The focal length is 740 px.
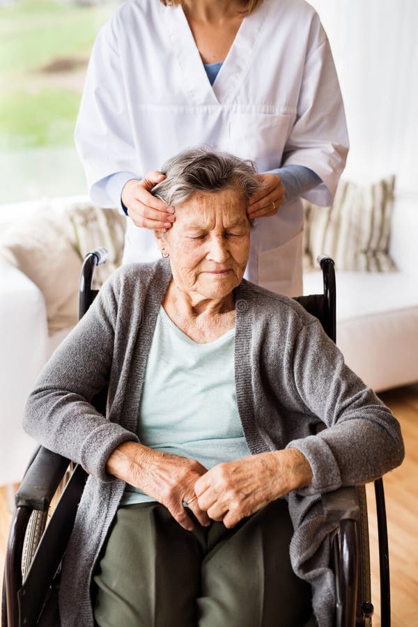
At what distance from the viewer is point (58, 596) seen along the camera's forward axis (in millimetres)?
1440

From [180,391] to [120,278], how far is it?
287mm

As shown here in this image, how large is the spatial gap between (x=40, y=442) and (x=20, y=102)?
2.31 meters

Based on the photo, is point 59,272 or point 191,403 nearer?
point 191,403

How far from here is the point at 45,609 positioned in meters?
1.42

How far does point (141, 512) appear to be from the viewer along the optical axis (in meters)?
1.48

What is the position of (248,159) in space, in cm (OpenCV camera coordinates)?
(9, -36, 173)

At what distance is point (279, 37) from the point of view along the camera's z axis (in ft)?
5.90

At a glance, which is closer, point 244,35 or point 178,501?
point 178,501

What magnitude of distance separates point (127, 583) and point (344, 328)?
73.1 inches

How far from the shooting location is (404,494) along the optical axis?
265 centimetres

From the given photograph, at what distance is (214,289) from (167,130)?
49 centimetres

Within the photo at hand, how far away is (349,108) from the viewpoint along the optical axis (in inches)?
147

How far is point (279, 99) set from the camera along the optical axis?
182cm

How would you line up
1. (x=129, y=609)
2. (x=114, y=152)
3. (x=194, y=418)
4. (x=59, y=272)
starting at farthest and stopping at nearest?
(x=59, y=272) > (x=114, y=152) > (x=194, y=418) > (x=129, y=609)

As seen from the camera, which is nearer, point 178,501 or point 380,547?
point 178,501

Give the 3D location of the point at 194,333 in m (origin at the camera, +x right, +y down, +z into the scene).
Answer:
(-0.03, 0.04, 1.64)

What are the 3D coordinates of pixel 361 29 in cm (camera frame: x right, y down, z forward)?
(73, -137, 359)

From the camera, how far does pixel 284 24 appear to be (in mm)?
1796

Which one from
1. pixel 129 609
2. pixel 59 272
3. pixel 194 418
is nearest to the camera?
pixel 129 609

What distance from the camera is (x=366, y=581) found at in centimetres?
149

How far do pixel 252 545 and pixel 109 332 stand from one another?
1.76ft

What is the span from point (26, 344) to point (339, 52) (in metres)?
2.26
